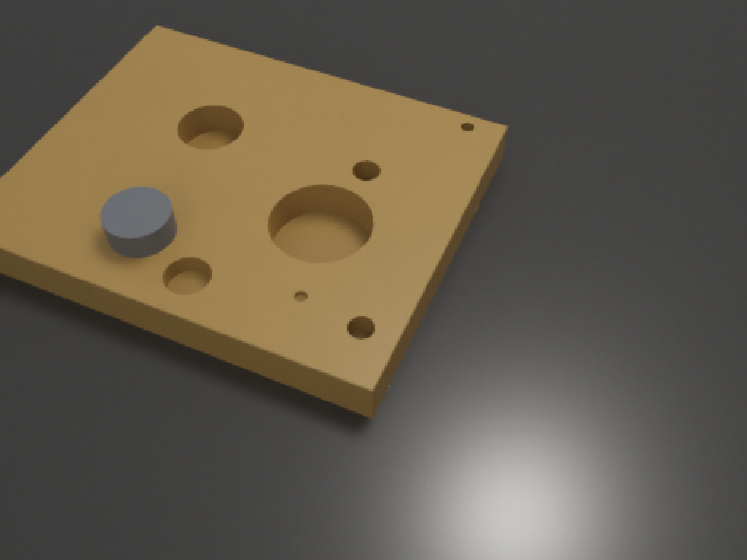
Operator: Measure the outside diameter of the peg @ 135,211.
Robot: ~0.032 m
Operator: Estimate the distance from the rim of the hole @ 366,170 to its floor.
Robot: ~0.012 m
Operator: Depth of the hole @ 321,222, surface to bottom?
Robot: ~0.019 m
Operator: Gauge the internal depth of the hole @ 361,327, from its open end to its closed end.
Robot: ~0.010 m
